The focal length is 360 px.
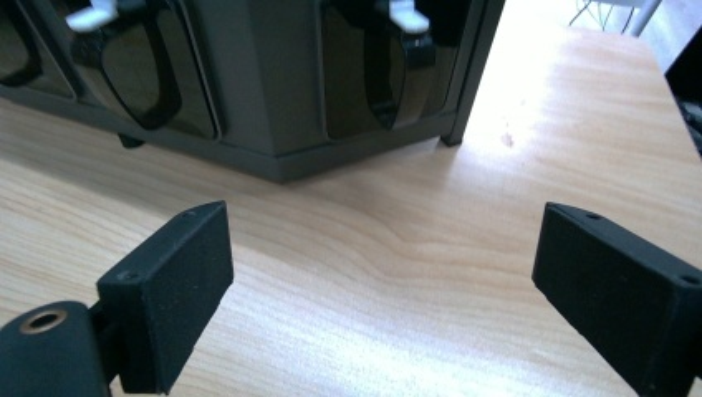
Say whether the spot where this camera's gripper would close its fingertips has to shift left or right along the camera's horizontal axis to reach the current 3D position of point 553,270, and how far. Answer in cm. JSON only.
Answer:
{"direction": "right", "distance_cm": 4.1}

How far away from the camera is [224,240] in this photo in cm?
9.3

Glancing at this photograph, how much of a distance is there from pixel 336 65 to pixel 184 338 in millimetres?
128

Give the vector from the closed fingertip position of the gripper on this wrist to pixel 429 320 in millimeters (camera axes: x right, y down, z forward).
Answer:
(27, 48, 50)

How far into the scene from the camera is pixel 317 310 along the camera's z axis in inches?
6.48

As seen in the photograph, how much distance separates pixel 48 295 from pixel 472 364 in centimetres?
19.2

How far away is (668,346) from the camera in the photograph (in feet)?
0.203

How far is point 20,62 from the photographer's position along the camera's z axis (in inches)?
7.94

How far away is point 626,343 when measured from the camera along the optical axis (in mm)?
69

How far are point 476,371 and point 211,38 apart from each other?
175mm

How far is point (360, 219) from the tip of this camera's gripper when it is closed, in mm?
88

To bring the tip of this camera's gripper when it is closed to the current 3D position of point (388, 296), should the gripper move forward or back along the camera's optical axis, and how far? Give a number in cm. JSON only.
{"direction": "forward", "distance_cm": 5.7}

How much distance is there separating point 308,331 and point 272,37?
0.406 feet

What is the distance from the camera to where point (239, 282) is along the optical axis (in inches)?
6.79

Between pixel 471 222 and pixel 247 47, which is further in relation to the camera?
pixel 471 222

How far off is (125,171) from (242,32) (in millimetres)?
133

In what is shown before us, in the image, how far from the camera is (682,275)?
0.201ft

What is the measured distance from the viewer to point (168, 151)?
0.232 meters

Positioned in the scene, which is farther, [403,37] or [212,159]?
[212,159]

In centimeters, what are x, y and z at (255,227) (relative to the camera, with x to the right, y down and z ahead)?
(-5.1, 1.5, 19.4)

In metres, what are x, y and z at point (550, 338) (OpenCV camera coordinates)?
(0.088, 0.061, 0.158)

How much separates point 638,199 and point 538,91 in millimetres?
118

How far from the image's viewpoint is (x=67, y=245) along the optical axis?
7.19 inches

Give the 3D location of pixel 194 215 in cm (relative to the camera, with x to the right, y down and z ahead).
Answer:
(-3.7, 0.4, 8.5)
